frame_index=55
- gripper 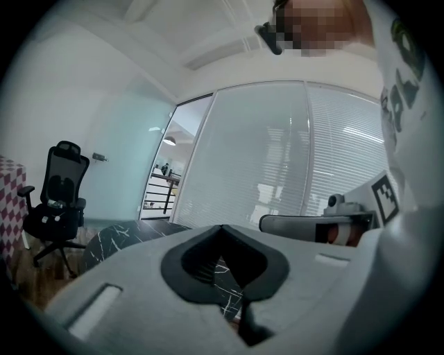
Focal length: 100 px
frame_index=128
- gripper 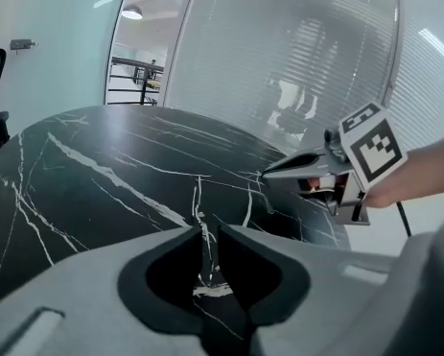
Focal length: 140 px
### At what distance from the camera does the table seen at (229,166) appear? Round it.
32 centimetres

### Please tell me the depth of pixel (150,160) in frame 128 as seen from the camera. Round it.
24 centimetres

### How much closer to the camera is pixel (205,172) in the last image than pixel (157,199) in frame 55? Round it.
188 centimetres

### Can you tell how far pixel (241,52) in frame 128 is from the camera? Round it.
54 centimetres

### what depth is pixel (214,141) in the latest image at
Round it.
42 centimetres

